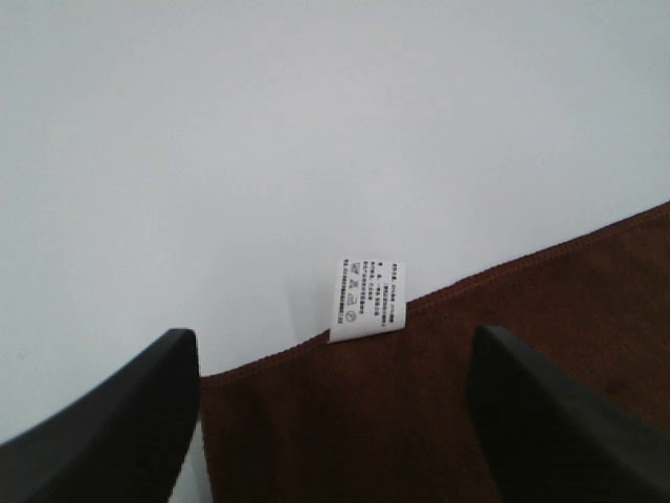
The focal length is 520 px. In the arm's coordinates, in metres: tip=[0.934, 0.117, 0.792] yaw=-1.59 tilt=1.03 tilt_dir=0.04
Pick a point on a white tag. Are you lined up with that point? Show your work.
White tag: at (365, 300)
Spot straight below the gripper: (345, 453)
Offset right in the image ≈ 0.009 m
Offset up in the image ≈ 0.057 m
Image right, in the arm's axes = (cos(yaw), sin(yaw)) = (cos(-1.59), sin(-1.59)) = (-0.019, -1.000)
Image up, in the arm's axes = (-sin(yaw), cos(yaw)) = (1.000, -0.019)
Move = offset right × image right + offset up × image up = 0.009 × (-0.019, -1.000) + 0.057 × (1.000, -0.019) = (0.057, -0.010) m
New position = tip + move = (0.934, 0.117) + (0.057, -0.010) = (0.991, 0.107) m
Distance to move = √(0.057² + (-0.010)²) = 0.058 m
Lined up (within 0.02 m)? 0.058 ≥ 0.02, so no
